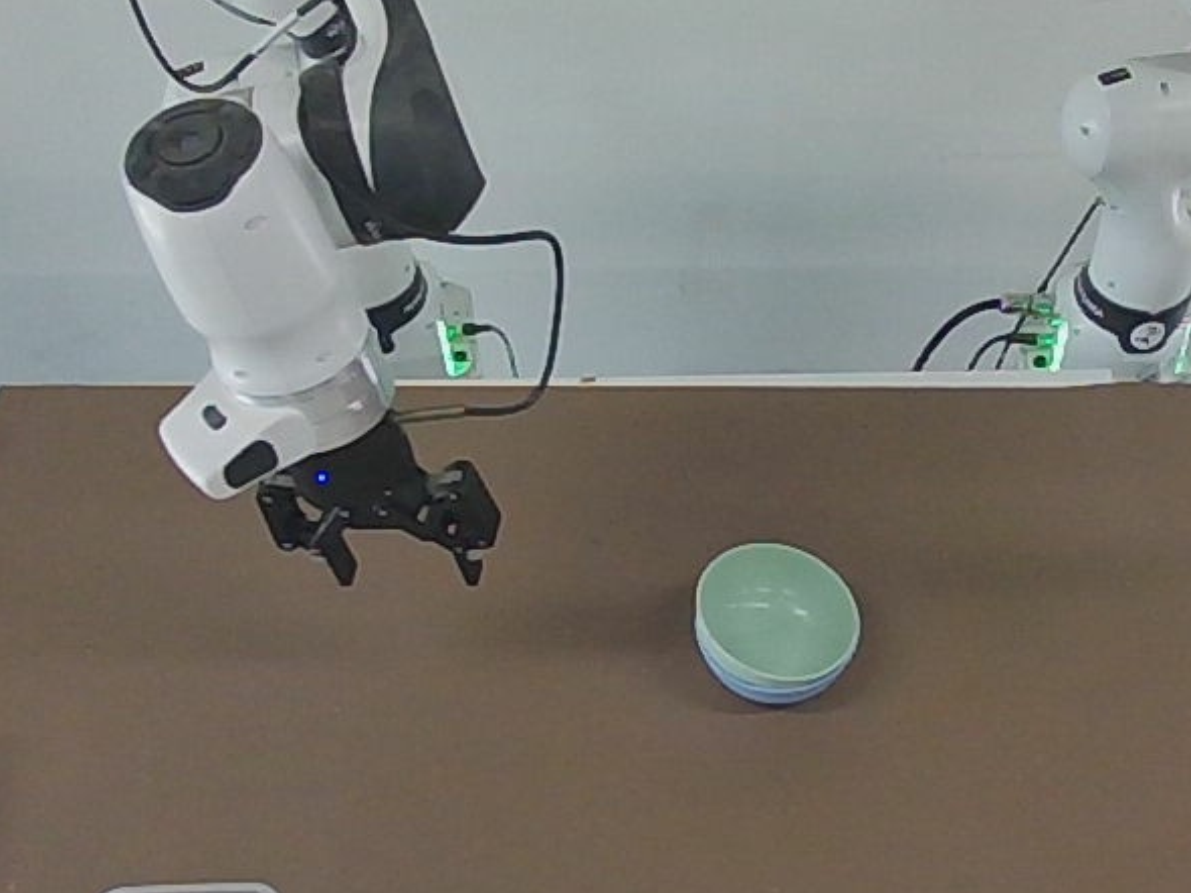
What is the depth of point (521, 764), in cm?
99.2
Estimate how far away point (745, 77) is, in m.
1.654
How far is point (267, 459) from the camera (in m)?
0.696
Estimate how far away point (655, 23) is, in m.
1.587
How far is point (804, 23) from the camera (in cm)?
159.7
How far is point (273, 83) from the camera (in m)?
0.676
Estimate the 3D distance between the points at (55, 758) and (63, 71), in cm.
108.1
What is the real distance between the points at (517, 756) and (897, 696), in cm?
31.7
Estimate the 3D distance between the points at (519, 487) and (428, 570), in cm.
12.2
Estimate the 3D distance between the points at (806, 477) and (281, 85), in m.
0.608
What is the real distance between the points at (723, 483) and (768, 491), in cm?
4.3
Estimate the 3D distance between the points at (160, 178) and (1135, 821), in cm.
78.8
